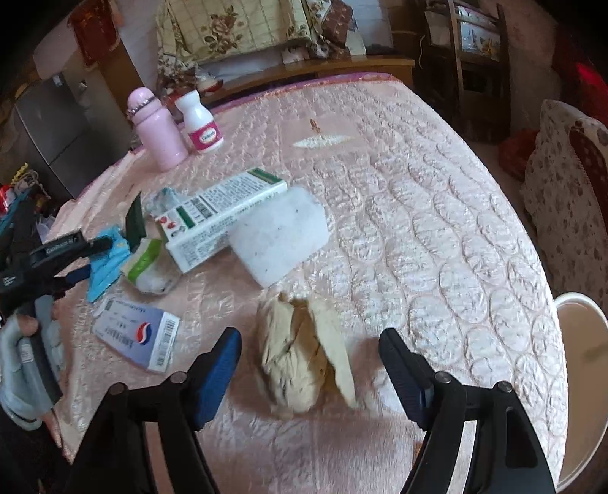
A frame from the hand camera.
Distance of the blue-white packet at (x=136, y=334) from the lens in cm? About 13.6 cm.
How far apart, point to point, are the blue-white packet at (x=136, y=334) and the pink bottle at (x=155, y=129) in cm? Estimated: 32.6 cm.
When you look at this picture and think about how far things are from the camera, which would you say is nearer, the pink bottle at (x=155, y=129) or the crumpled green packet at (x=148, y=262)? That would be the crumpled green packet.
Depth reading at the white bottle at (x=201, y=122) in cm? Maybe 28.1 cm.
